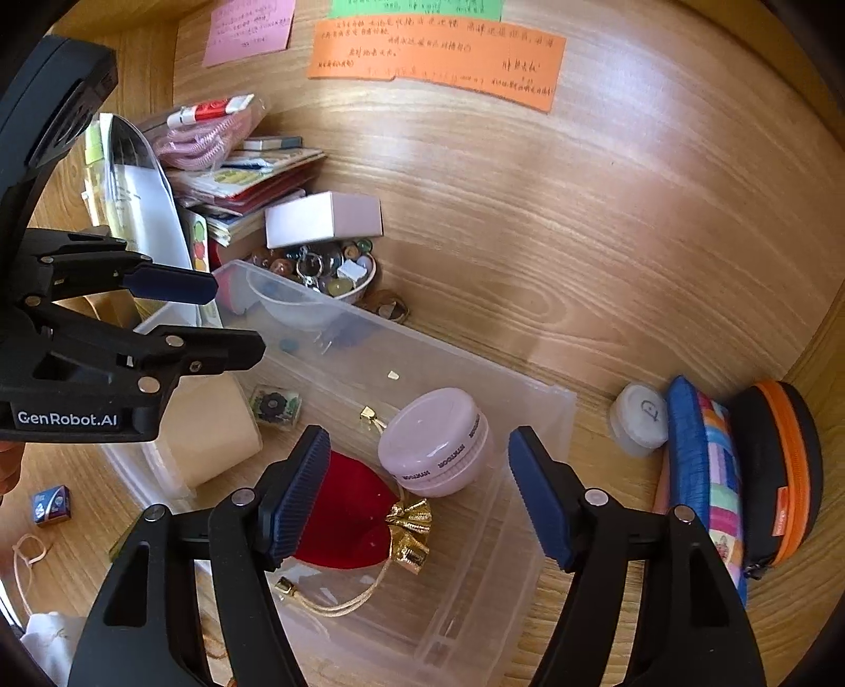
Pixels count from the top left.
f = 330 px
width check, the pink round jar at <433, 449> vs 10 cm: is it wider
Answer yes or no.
no

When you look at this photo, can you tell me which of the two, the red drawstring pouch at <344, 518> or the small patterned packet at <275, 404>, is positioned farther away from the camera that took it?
the small patterned packet

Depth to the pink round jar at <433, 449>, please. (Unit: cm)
15.4 cm

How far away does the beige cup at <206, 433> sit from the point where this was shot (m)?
0.139 m

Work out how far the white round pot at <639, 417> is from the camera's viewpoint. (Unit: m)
0.227 m

